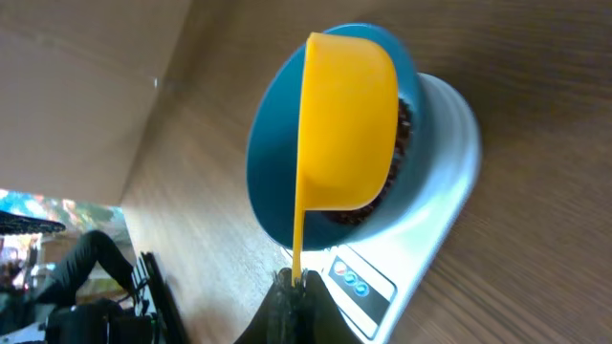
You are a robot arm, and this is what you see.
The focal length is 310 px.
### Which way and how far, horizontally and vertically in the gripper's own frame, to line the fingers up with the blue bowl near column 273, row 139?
Left: 30mm, down: 25mm.

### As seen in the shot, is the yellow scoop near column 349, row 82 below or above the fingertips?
Above.

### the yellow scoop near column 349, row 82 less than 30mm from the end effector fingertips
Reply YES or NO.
NO.

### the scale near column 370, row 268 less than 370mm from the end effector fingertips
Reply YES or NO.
YES.

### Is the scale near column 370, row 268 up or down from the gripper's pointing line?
Down.

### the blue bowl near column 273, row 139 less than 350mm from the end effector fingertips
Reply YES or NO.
YES.

